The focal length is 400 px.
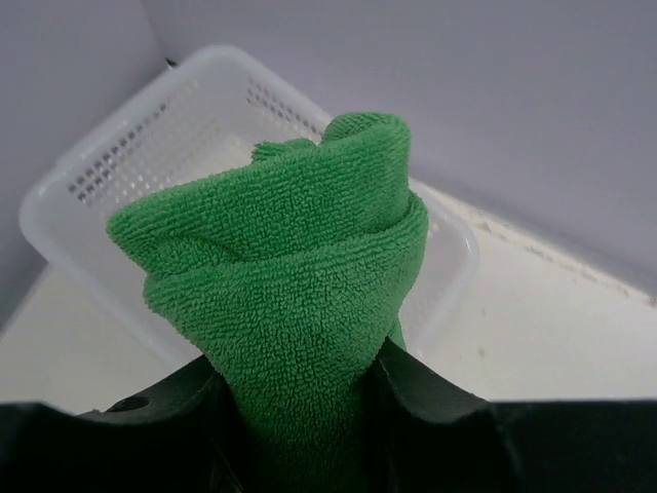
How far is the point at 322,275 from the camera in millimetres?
88

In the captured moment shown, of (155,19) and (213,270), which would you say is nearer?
(213,270)

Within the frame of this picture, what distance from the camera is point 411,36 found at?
0.318 metres

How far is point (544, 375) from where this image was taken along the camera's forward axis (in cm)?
45.2

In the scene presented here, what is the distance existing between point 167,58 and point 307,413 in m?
0.553

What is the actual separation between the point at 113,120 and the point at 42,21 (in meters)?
0.097

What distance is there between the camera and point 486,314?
0.462 meters

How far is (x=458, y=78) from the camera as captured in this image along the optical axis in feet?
1.104

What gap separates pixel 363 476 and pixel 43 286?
0.443 metres

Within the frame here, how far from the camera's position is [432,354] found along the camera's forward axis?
443 mm

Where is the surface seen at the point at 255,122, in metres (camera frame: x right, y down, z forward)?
(-0.095, -0.150, 0.473)

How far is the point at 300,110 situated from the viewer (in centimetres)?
42.6

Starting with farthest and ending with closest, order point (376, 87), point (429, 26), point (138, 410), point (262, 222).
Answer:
point (376, 87)
point (429, 26)
point (262, 222)
point (138, 410)

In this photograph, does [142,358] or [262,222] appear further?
[142,358]

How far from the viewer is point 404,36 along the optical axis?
32.1 cm

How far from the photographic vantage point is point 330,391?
0.307 feet

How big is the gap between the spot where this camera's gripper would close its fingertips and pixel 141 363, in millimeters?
334

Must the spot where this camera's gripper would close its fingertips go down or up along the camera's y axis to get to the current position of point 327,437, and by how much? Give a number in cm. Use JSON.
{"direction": "down", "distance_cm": 2.1}

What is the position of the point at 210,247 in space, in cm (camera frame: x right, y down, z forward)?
(-2.7, -0.1, 8.7)

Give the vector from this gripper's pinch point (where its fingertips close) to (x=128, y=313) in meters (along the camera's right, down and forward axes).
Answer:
(-0.160, 0.028, 0.176)

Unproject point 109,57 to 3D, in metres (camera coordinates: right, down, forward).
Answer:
(-0.245, -0.209, 0.428)

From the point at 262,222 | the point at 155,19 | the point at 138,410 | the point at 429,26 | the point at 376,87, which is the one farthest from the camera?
the point at 155,19

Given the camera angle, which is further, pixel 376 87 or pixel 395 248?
pixel 376 87

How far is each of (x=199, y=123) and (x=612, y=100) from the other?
396 millimetres

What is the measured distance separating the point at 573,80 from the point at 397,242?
27.9 cm

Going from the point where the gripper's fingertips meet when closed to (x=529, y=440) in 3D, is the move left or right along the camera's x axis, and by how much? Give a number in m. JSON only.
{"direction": "right", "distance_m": 0.024}

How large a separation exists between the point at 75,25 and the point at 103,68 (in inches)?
2.28
